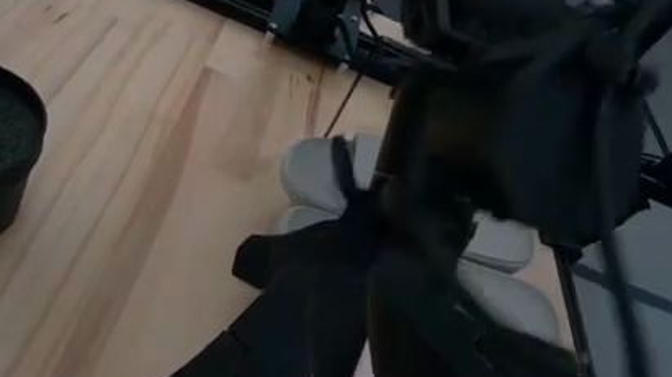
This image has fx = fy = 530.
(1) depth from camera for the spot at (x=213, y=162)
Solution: The spot at (x=213, y=162) sits 21.1 inches from the camera.
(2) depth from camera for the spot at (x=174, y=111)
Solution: The spot at (x=174, y=111) sits 22.0 inches from the camera.
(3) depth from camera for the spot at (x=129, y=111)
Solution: The spot at (x=129, y=111) sits 20.9 inches from the camera.
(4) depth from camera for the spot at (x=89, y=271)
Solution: The spot at (x=89, y=271) sits 16.0 inches from the camera.
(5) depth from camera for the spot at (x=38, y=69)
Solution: The spot at (x=38, y=69) sits 20.4 inches from the camera.
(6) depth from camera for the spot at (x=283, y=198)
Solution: The spot at (x=283, y=198) sits 21.4 inches from the camera.
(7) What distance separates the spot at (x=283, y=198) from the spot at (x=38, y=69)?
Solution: From the spot at (x=283, y=198) to the spot at (x=38, y=69) it is 11.2 inches.
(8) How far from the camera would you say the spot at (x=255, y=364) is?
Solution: The picture puts the spot at (x=255, y=364) at a depth of 2.5 inches.
